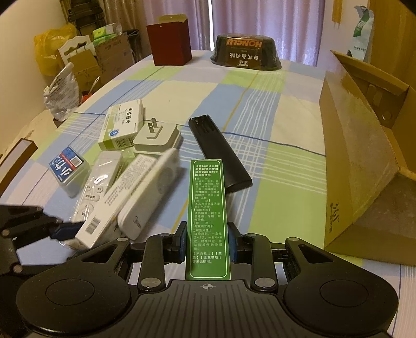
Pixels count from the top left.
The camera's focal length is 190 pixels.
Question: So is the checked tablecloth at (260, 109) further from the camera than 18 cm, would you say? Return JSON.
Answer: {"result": true}

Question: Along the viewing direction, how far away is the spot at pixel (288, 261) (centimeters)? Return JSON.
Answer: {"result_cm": 8.0}

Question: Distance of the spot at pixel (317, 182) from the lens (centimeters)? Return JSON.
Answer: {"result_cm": 22.9}

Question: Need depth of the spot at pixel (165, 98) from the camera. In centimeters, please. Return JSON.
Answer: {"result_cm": 38.9}

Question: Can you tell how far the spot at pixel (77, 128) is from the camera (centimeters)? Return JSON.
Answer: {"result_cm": 35.7}

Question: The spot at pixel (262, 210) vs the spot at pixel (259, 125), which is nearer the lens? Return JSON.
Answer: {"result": "spot at pixel (262, 210)"}

